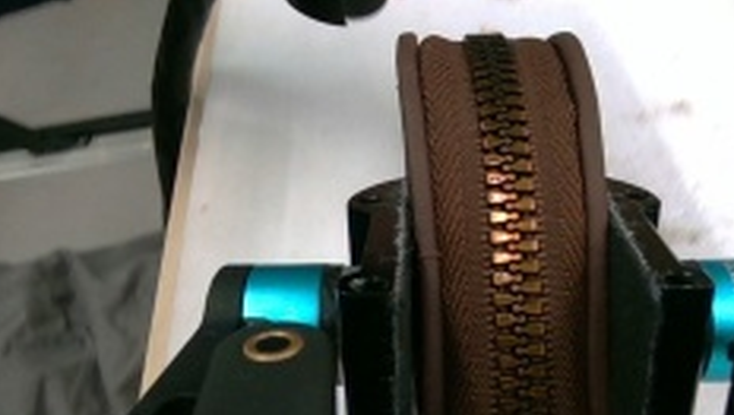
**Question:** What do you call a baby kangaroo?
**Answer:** A joey

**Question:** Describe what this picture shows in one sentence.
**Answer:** A brown item with a brass-coloured metal zipper is held between the black jaws of a gripper with bright blue parts, above a white surface, with grey fabric off to the left.

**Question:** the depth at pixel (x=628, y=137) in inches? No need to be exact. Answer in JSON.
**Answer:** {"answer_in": 11}

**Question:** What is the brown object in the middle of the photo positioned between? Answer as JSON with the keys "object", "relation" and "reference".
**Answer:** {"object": "brown object with a zipper", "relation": "between", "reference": "black gripper jaws"}

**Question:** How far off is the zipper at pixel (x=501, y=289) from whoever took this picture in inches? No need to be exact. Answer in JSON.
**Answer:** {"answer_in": 4}

